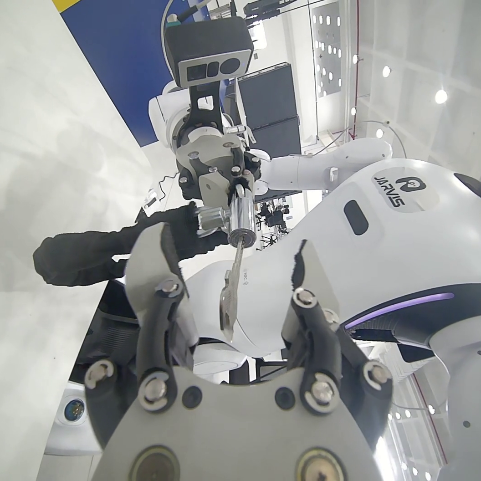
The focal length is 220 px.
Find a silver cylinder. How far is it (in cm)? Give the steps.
Location: (242, 221)
Opposite edges: (230, 216), (254, 216)
Size in the image = 254 - 230 = 24 px
Physical size ≈ 1.6 cm
Distance from the camera = focal length × physical size / size in the image = 220 × 1.6 / 24 = 14.7 cm
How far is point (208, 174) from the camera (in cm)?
18.3
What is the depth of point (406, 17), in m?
3.386
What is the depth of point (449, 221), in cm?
24.1
